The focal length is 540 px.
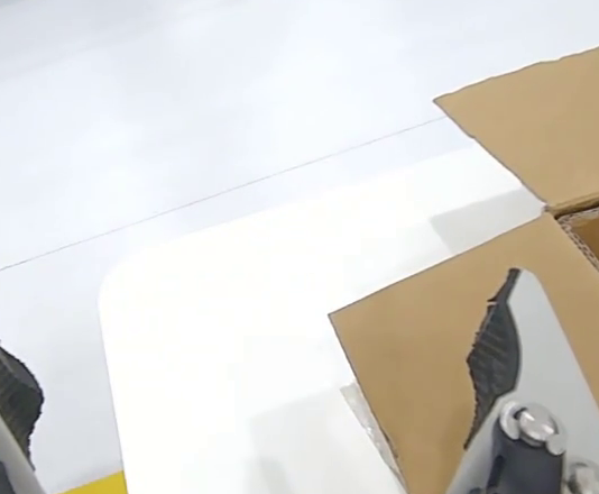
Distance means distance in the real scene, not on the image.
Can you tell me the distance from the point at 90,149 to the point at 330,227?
1.22 meters

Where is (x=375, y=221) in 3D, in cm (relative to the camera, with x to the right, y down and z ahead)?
(6.6, -2.2, 48.7)

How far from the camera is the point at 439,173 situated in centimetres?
51.8

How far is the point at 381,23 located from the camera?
5.878 ft

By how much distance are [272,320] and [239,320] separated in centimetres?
2.6

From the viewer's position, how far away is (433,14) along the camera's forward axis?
1.81m

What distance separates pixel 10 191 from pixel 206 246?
119.7 cm

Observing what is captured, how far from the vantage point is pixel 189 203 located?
4.466 feet

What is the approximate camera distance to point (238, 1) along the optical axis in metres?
1.93

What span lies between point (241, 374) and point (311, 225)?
0.15 meters

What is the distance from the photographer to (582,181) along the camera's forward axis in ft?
0.94

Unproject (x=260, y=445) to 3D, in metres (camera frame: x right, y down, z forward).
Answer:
(-0.027, 0.137, 0.372)

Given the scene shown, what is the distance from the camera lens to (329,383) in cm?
39.9

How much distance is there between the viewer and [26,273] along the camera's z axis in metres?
1.25

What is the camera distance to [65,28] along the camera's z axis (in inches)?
75.33

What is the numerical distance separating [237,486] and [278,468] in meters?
0.03

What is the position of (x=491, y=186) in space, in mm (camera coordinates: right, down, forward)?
(172, -54, 506)

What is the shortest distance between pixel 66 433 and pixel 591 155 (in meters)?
1.03
